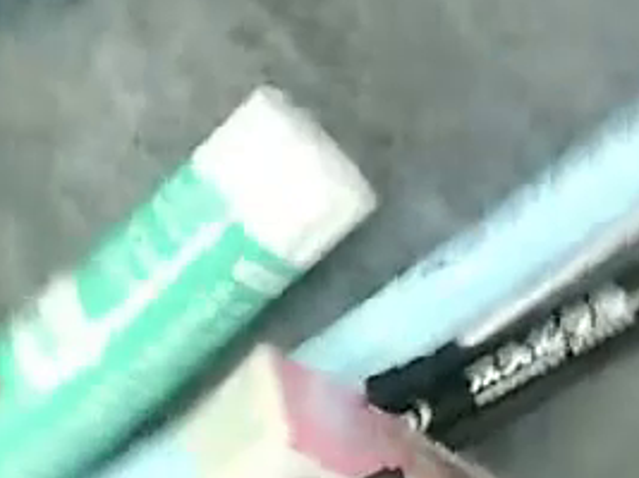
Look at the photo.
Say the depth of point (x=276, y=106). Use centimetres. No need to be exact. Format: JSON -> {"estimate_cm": 13}
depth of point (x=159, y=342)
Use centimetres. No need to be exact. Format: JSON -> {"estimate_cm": 13}
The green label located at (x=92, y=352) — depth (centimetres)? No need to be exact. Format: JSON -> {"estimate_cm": 13}
